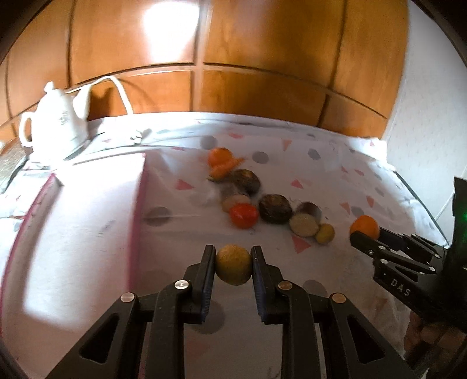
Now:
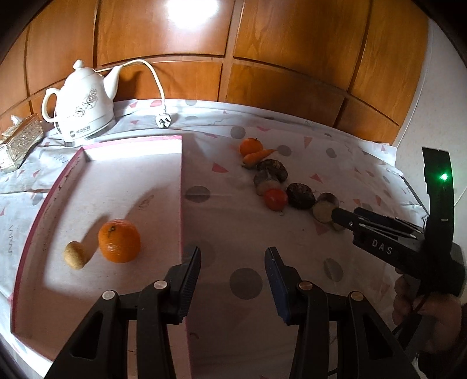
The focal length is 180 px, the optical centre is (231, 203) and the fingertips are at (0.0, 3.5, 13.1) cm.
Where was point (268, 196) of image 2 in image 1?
[235, 213]
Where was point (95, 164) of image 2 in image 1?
[64, 189]
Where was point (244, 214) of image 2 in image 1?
[207, 237]
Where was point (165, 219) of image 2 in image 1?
[123, 246]
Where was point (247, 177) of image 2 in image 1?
[214, 193]
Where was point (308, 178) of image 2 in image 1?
[287, 186]
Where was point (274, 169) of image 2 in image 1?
[244, 181]
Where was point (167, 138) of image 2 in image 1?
[132, 157]
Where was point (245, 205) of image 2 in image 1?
[210, 225]
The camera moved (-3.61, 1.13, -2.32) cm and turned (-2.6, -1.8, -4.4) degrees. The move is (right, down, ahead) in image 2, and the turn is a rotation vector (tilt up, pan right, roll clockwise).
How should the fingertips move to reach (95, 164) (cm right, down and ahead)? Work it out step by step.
In image 1: (64, 189)
Lens distortion: too large to triangulate
Estimated depth ≈ 22.3 cm
Right of the camera ≈ -22.1 cm
Down from the camera ≈ -6.2 cm
From the fingertips = (right, down, depth) - fingertips = (-22.1, -6.2, 22.3) - (0.0, 3.5, 13.1) = (-22.1, -9.7, 9.2) cm
Would the fingertips close on that exact spot? no
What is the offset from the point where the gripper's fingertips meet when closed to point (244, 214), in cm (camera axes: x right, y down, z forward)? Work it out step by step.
In image 1: (207, 237)
Lens distortion: small
With the camera's turn undone = (207, 237) rotated by (2.6, 1.8, 4.4) degrees = (211, 227)
Parallax in x = 211 - 244 = -33 px
Pixels from centre = 211 - 231 = -20 px
Depth = (focal length * move right - pixels from centre * move ahead) / parallax = (180 * (-3.61) - (-20) * (-2.32)) / (-33) = (-649.8 - 46.4) / (-33) = -696.2 / (-33) = 21.1 cm
Right of the camera = (x - centre x) * depth / focal length = (244 - 231) * 21.1 / 180 = 1.5 cm
Down from the camera = (y - centre y) * depth / focal length = (214 - 203) * 21.1 / 180 = 1.3 cm
From the fingertips = (right, down, depth) - fingertips = (1.5, 1.3, 21.1) - (0.0, 3.5, 13.1) = (1.5, -2.2, 8.0) cm
Would the fingertips close on that exact spot? no
